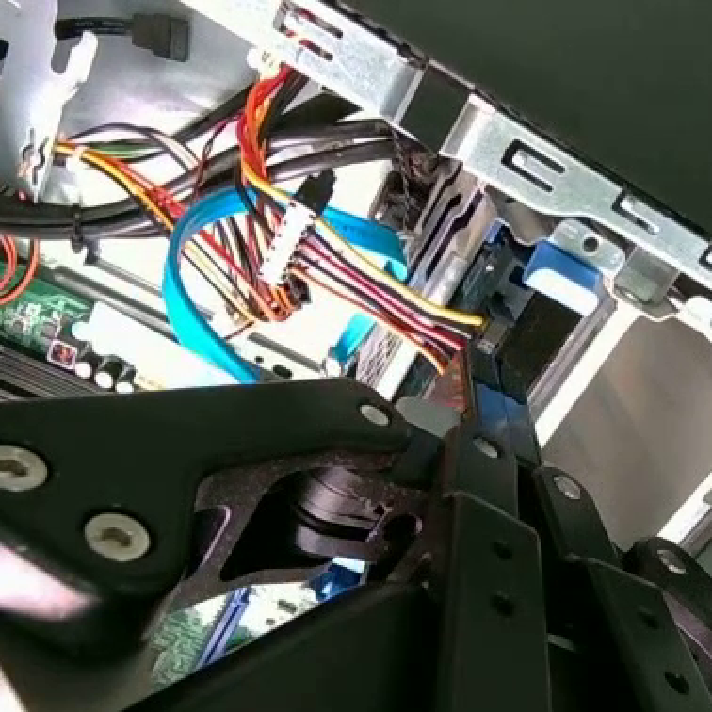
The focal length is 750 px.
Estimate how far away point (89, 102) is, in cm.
27.9
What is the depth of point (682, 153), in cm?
13.7
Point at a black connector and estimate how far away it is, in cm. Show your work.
Position in the image: (159, 32)
Endpoints: (132, 37), (189, 37)
Size in the image = 189 − 132 = 57 px
True size ≈ 2.0 cm
Depth = focal length × true size ÷ size in the image = 750 × 2.0 ÷ 57 = 26.3 cm
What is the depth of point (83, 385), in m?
0.318
